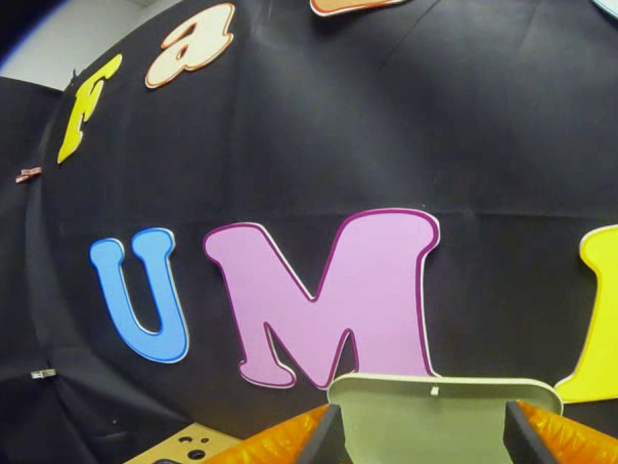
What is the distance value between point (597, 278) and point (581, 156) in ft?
0.512

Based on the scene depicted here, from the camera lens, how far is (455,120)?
1.036ft

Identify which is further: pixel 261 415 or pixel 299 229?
pixel 261 415

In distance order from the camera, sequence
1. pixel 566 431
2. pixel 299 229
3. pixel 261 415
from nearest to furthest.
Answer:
pixel 566 431 < pixel 299 229 < pixel 261 415

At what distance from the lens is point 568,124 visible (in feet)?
0.836

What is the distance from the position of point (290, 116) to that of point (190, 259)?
28.1 centimetres

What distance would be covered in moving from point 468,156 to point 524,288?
0.177 metres

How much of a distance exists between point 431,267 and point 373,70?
28.1 centimetres

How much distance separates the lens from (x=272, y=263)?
1.416 ft

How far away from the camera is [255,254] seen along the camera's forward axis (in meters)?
0.442

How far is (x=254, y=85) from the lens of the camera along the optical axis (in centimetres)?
42.9

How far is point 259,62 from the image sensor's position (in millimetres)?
426

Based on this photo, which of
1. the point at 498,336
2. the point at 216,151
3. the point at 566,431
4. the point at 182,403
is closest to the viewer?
the point at 566,431

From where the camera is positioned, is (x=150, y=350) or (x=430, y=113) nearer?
(x=430, y=113)

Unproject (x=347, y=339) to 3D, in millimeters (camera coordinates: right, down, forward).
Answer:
(45, 156, 402)

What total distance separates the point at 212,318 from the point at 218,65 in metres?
0.456

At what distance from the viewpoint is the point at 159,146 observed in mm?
513

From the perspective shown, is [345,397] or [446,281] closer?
[345,397]

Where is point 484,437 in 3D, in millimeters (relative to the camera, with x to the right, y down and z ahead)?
(116, 172, 170)

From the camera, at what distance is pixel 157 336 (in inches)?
22.99

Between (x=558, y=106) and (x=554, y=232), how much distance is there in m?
0.165

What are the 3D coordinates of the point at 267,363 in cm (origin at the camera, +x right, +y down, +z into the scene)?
(-7.6, 22.3, 47.5)

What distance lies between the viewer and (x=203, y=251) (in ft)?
1.602
